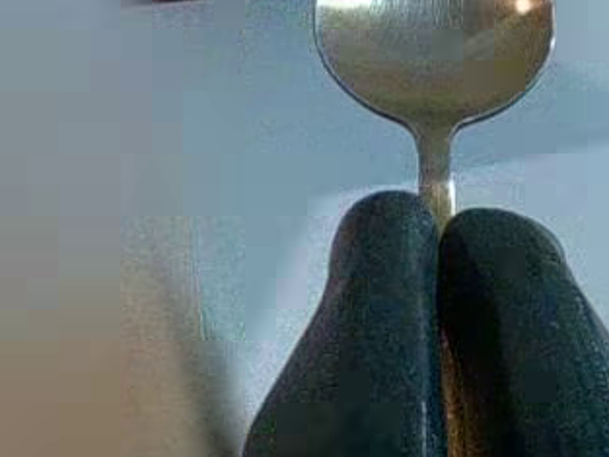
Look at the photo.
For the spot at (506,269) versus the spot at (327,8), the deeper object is the spot at (327,8).
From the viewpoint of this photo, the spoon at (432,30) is 0.129 metres away.
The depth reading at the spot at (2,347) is 0.205 metres.
